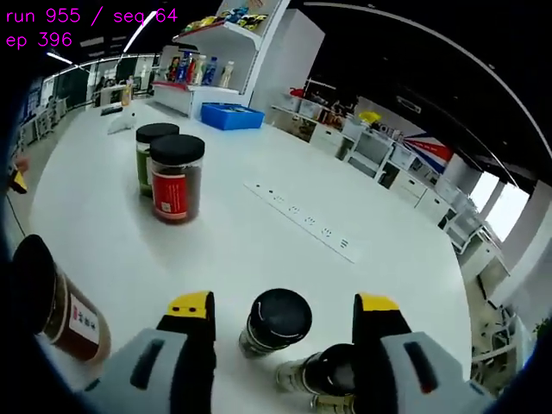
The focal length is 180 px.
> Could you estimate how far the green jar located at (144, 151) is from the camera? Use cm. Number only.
22.2
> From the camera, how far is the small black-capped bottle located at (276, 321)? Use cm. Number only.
9.8
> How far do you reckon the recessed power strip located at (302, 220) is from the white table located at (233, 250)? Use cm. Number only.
16.6
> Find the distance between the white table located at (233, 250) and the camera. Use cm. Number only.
26.1
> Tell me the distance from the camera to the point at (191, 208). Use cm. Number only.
25.7
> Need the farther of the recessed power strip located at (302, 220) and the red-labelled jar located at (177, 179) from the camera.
recessed power strip
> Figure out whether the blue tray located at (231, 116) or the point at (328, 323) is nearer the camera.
point at (328, 323)
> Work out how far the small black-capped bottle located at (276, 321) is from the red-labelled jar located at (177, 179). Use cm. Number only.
20.9
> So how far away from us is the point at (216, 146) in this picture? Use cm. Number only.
54.9
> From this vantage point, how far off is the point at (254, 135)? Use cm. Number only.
75.5
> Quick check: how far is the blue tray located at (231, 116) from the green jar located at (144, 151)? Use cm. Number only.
55.4
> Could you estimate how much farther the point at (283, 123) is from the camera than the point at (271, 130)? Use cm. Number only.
217.5
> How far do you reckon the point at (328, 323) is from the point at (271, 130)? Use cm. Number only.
93.5
